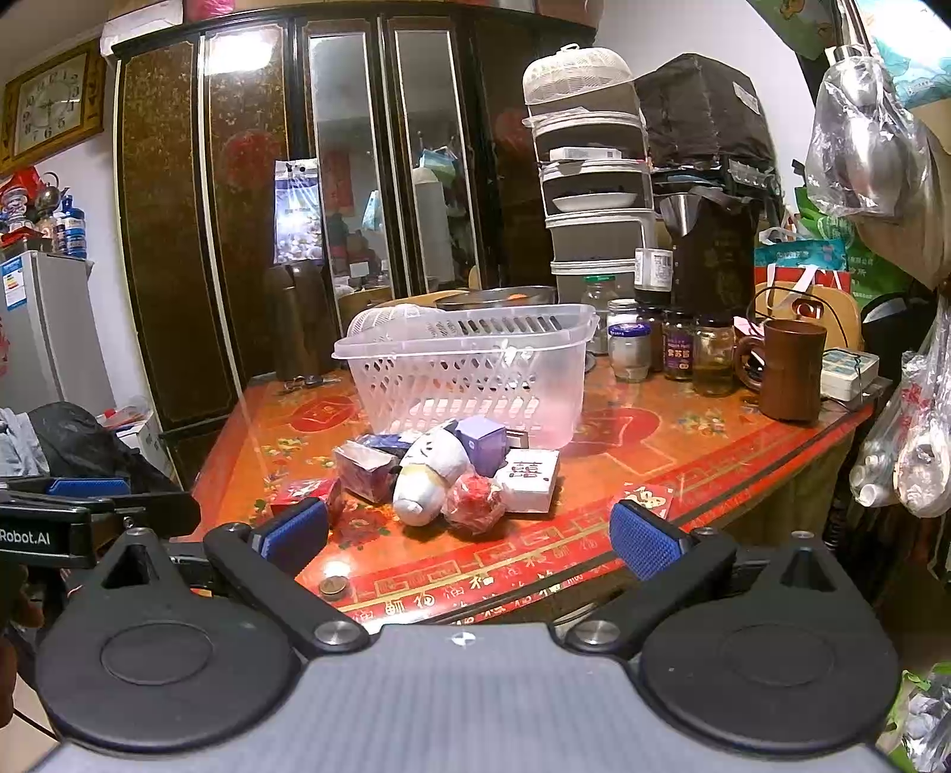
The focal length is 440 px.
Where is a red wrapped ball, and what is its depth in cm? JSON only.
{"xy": [476, 503], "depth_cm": 31.9}
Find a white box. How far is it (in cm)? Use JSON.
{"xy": [529, 473], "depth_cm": 35.7}
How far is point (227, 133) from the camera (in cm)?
107.6
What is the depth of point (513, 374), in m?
0.420
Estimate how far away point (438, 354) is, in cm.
43.3
